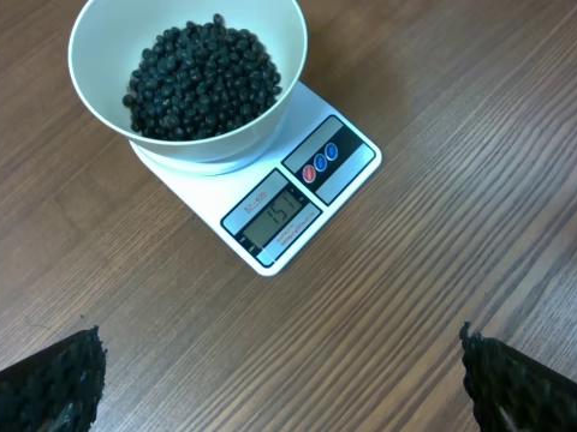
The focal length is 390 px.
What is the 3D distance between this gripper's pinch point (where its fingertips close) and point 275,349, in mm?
227

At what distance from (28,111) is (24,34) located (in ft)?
0.308

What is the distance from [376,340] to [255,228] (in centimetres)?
13.3

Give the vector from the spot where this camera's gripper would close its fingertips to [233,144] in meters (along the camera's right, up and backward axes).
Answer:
(-0.038, 0.084, -0.177)

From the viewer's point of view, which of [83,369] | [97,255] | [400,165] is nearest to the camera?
[83,369]

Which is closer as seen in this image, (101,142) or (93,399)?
(93,399)

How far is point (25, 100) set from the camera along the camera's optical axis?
1.241 ft

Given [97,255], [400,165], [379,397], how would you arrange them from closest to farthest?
[379,397]
[97,255]
[400,165]

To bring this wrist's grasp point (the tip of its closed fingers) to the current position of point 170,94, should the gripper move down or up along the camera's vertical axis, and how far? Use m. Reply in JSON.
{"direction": "up", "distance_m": 0.130}

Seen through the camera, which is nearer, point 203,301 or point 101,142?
point 203,301

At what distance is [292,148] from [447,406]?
24.2 cm

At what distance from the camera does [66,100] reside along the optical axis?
0.378 meters

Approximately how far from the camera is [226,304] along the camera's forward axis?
32.0 centimetres

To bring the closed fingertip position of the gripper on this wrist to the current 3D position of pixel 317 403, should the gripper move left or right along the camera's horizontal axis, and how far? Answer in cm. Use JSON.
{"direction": "right", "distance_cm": 2.3}

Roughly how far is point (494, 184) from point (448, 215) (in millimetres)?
55

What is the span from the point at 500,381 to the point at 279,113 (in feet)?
0.742

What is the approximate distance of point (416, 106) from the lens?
377mm

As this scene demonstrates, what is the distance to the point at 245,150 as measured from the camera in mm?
305

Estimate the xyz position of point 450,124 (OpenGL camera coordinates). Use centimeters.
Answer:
(15.5, 8.8, -37.2)

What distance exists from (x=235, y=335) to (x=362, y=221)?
0.144m

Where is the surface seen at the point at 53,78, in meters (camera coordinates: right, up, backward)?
(-0.232, 0.136, -0.386)

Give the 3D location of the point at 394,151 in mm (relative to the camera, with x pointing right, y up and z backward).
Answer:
(99, 60, -362)

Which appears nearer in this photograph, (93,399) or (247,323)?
(93,399)

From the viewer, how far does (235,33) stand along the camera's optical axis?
1.101 feet

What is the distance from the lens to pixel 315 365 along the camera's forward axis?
1.005ft

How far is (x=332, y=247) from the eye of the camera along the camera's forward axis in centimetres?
33.5

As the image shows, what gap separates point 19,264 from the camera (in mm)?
329
